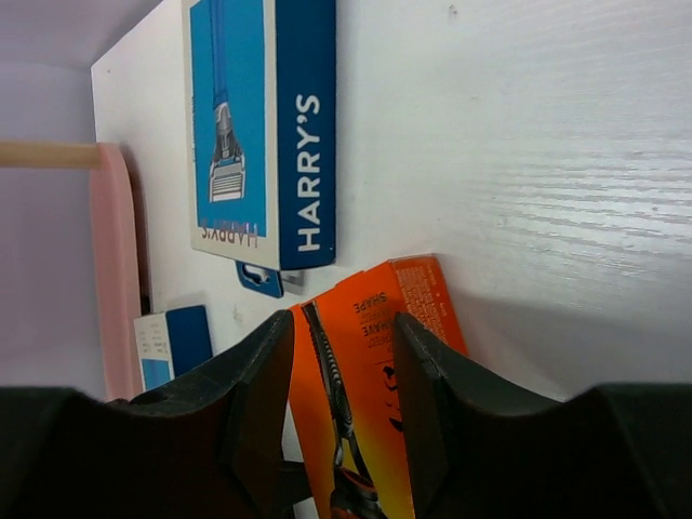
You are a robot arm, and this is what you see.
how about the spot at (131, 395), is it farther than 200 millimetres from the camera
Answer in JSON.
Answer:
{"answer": true}
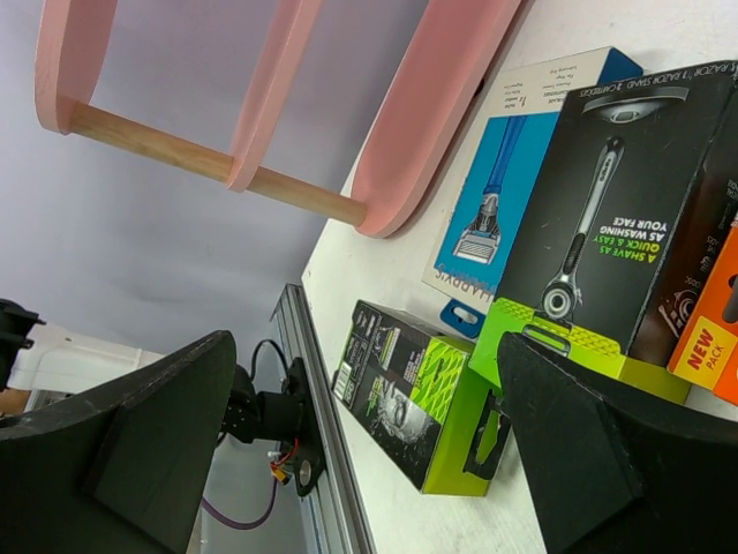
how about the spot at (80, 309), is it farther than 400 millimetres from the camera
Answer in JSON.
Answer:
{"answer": true}
